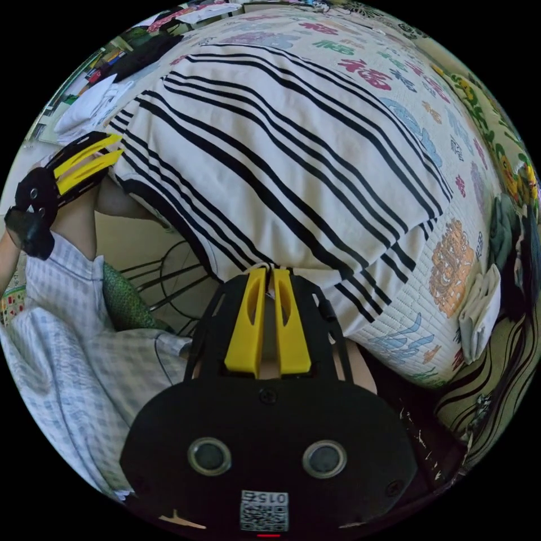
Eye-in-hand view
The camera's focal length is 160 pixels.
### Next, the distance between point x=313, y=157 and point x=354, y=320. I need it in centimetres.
19.6

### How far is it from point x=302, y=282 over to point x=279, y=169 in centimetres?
10.8

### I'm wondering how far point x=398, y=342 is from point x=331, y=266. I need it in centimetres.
18.8

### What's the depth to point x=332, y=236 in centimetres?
14.4

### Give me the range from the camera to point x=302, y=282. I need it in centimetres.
10.3

